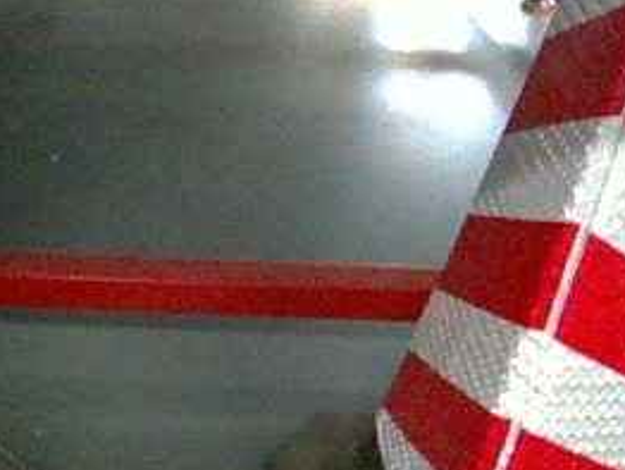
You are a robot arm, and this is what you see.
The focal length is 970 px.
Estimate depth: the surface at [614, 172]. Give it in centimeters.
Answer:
53.7cm
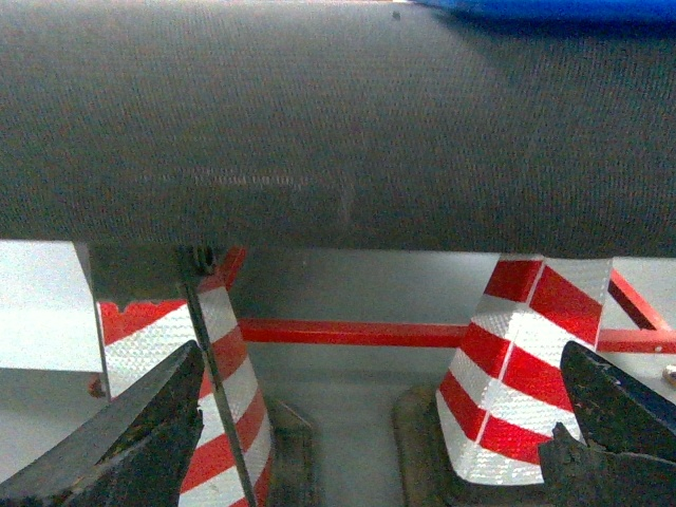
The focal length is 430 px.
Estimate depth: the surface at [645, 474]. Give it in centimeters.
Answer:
7.4cm
